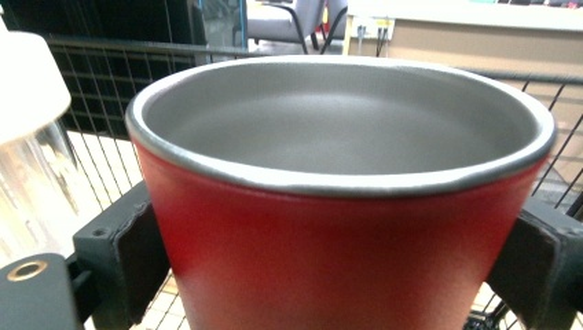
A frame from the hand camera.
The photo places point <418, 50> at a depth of 124.8 centimetres.
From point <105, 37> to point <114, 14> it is 10.6 centimetres.
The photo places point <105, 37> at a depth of 113.4 centimetres.
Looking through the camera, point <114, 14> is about 108.2 centimetres away.
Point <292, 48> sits 326.4 centimetres from the camera.
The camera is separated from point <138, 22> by 107.6 centimetres.
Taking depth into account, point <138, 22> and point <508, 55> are 143.5 centimetres apart.
